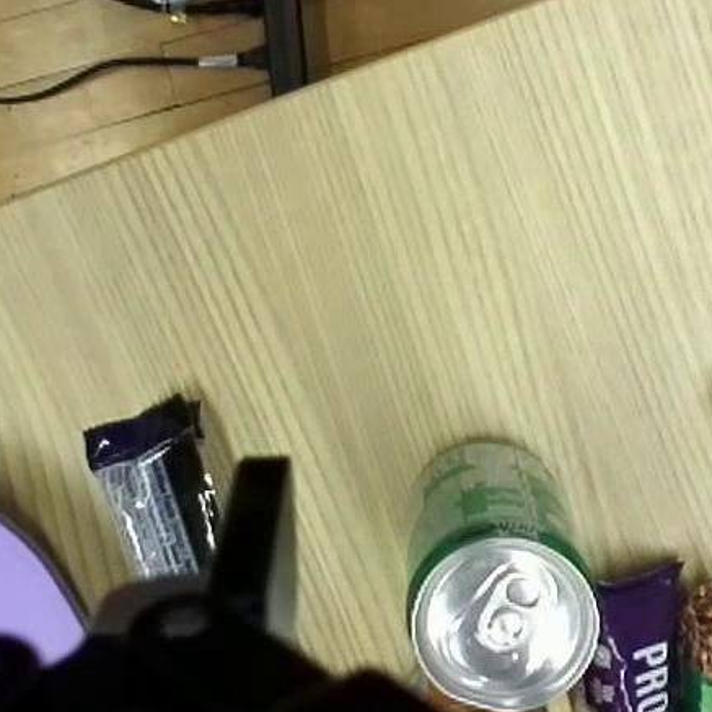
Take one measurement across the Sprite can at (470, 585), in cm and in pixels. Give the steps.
True span ≈ 5.1 cm
Opposite edges: (407, 607), (576, 550)
Span in the image = √((576 − 407)² + (607 − 550)²) = 178 px
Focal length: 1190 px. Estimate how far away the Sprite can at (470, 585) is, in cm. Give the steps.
Depth = focal length × true span ÷ span in the image = 1190 × 5.1 ÷ 178 = 34.1 cm
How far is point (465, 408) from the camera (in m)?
0.436
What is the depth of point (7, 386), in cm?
43.7
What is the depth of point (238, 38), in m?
1.110
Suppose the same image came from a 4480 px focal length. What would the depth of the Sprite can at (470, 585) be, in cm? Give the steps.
Depth = focal length × true span ÷ span in the image = 4480 × 5.1 ÷ 178 = 128.4 cm
